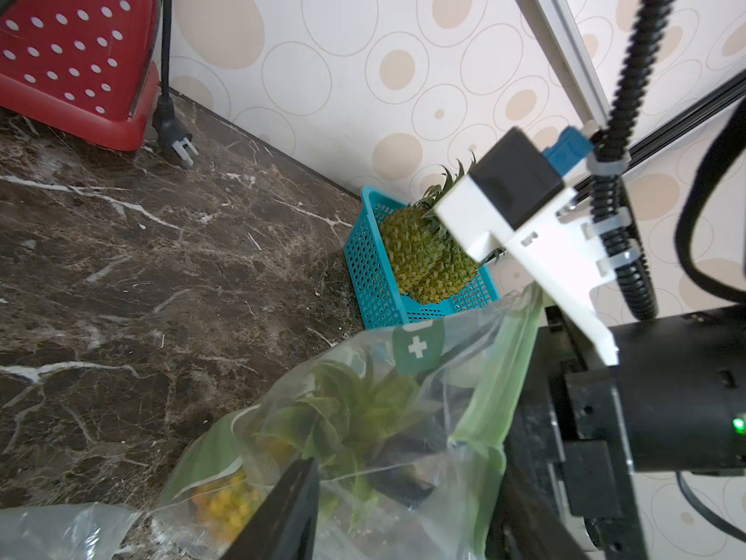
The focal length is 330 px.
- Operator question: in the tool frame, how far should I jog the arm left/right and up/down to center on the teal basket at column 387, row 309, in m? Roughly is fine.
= left 0.02; down 0.13
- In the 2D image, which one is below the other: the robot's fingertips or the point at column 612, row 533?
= The point at column 612, row 533
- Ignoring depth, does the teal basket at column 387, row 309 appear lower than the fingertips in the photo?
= No
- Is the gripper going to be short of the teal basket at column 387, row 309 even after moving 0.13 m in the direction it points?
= Yes
